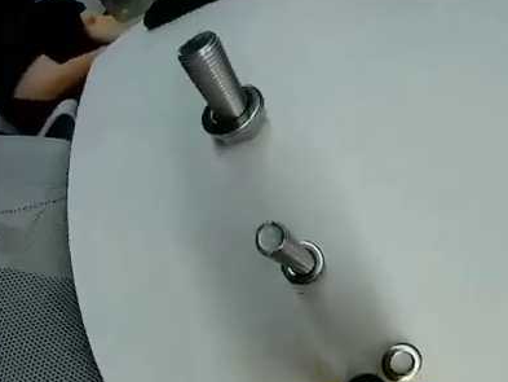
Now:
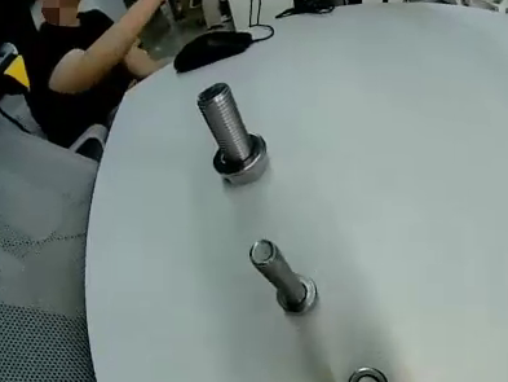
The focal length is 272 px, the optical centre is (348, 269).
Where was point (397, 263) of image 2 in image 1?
[418, 230]
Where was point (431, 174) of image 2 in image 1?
[448, 130]
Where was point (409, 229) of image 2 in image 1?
[428, 192]
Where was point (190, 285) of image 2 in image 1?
[189, 266]
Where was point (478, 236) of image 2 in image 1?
[499, 200]
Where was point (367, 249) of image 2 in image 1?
[385, 214]
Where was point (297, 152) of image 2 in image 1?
[298, 103]
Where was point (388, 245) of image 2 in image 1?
[407, 209]
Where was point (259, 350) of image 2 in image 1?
[275, 332]
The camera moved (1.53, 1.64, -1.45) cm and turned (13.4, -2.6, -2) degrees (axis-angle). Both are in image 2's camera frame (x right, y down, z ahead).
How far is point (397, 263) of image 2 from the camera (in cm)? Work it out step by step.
In image 1: (418, 230)
Lens distortion: small
Without the rotation = (418, 230) rotated by (-13.4, 2.6, 2) degrees = (431, 297)
Shift in x = 431 - 397 = 34 px
Pixels from centre = 431 - 348 = 83 px
Depth = (focal length * move right - pixels from centre * move ahead) / shift = (272 * 1.53 - 83 * (-1.45)) / 34 = (416.16 - (-120.35)) / 34 = 536.51 / 34 = 15.8 cm
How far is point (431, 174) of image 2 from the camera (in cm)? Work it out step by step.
In image 1: (448, 130)
Lens distortion: too large to triangulate
Estimated depth ~ 17.3 cm
